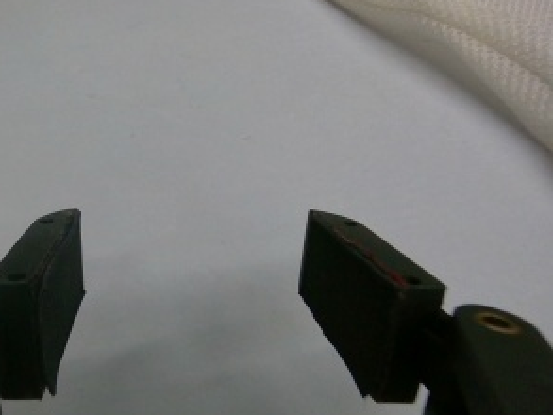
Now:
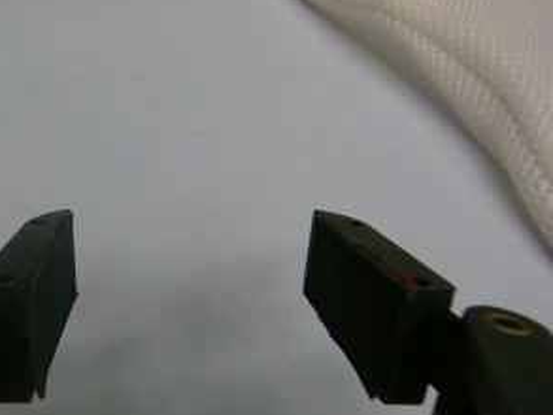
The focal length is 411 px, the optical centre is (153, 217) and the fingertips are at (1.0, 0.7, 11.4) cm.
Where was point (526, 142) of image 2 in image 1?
out of view
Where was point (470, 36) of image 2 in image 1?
[525, 34]
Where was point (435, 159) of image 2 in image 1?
[490, 158]
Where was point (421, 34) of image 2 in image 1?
[471, 35]
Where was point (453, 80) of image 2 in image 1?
[508, 79]
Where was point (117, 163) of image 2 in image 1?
[163, 167]
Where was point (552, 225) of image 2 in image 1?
out of view
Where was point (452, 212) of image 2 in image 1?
[510, 210]
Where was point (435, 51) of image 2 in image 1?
[486, 51]
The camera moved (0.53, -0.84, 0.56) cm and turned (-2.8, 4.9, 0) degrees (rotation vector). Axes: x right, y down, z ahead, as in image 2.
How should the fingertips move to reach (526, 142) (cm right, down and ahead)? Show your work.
In image 1: out of view, so can't triangulate
Depth by eye ≈ 17.0 cm
Right of the camera ≈ 15.6 cm
Down from the camera ≈ -3.1 cm
Offset = (right, down, depth) − fingertips = (15.6, -3.1, 17.0) − (1.0, 0.7, 11.4) = (14.6, -3.8, 5.6) cm
Between the fingers? no
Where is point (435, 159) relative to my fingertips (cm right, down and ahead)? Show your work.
In image 1: (490, 158)
Lens distortion: small
Corrected for the turn = (490, 158) rotated by (2.8, -4.9, 0) degrees = (437, 142)
Parallax in y = 142 − 159 = -17 px
Pixels from centre = 142 − 217 = -75 px
Depth = (focal length × move down − pixels from centre × move ahead) / parallax = (411 × (-0.84) − (-75) × 0.56) / (-17) = (-345.24 − (-42)) / (-17) = -303.24 / (-17) = 17.8 cm
Right of the camera = (x − centre x) × depth / focal length = (435 − 153) × 17.8 / 411 = 12.2 cm
Down from the camera = (y − centre y) × depth / focal length = (159 − 217) × 17.8 / 411 = -2.5 cm
Offset = (right, down, depth) − fingertips = (12.2, -2.5, 17.8) − (1.0, 0.7, 11.4) = (11.2, -3.2, 6.4) cm
Between the fingers? no
